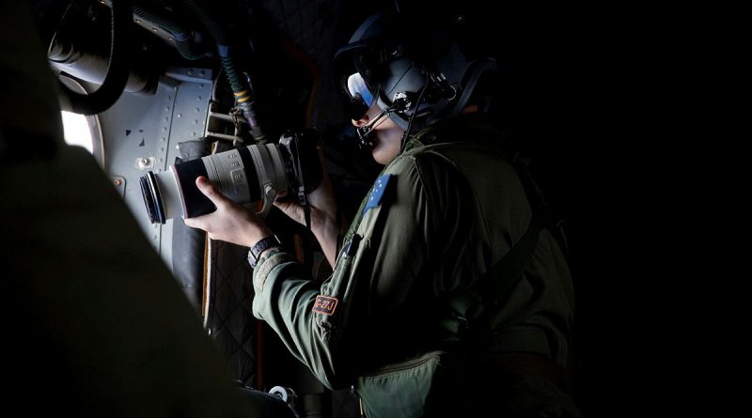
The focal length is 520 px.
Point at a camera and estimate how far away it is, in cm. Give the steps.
Position in the image: (236, 177)
Opposite edges: (144, 199), (317, 158)
Apparent size = sqrt((317 - 144)**2 + (199 - 158)**2) = 178 px
True size ~ 29.0 cm
Depth = focal length * true size / apparent size = 520 * 29.0 / 178 = 84.7 cm
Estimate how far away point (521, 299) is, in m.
0.747
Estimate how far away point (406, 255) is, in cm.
67.6
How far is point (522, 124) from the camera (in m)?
1.248
